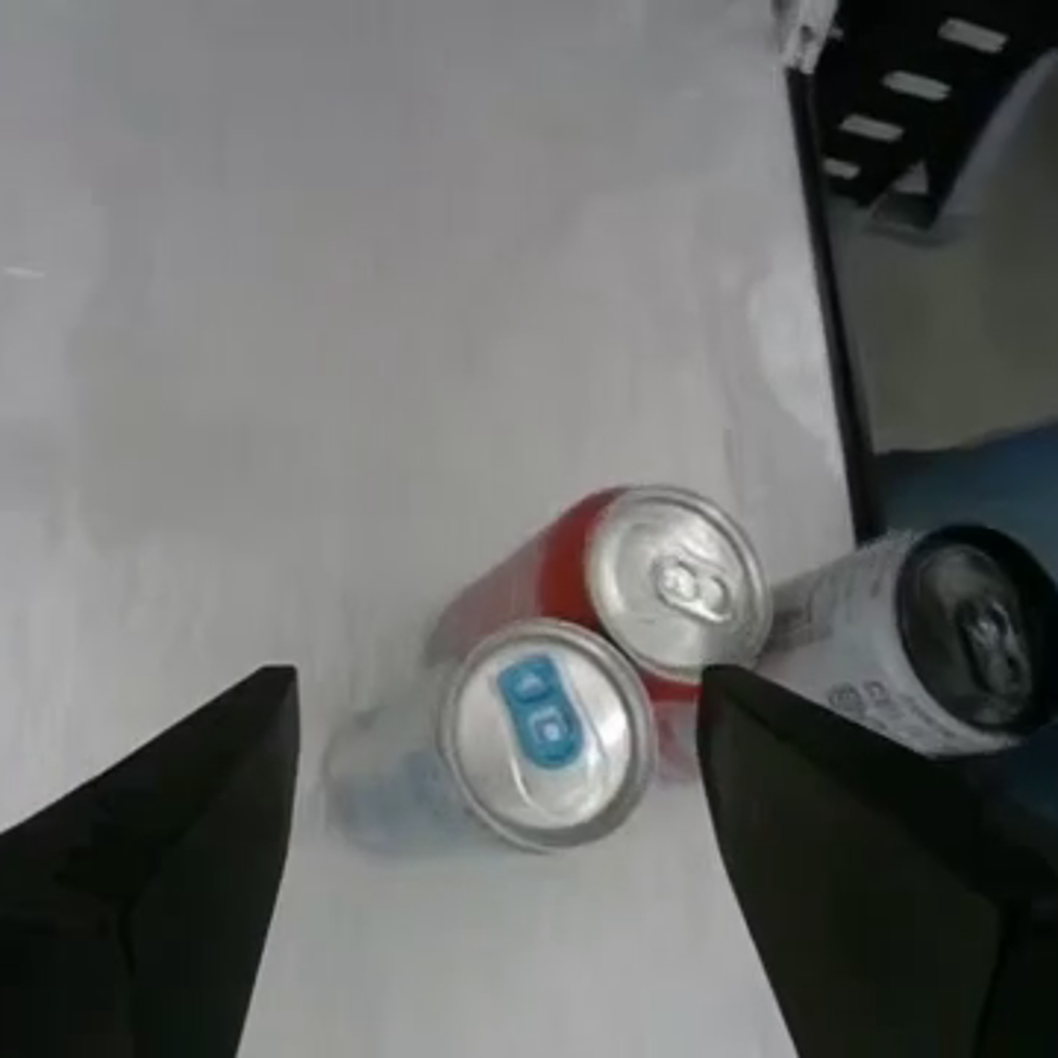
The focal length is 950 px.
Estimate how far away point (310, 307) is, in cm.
38.7
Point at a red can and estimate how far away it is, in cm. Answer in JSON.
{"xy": [642, 568], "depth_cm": 25.0}
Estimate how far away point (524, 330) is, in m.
0.413
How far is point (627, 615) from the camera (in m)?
0.244
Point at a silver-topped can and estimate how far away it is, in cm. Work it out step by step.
Location: (504, 753)
Edge pixels: (488, 640), (492, 842)
Span in pixels = √((492 − 488)² + (842 − 640)²) = 202 px
True span ≈ 4.5 cm
Distance = focal length × true span ÷ span in pixels = 950 × 4.5 ÷ 202 = 21.2 cm
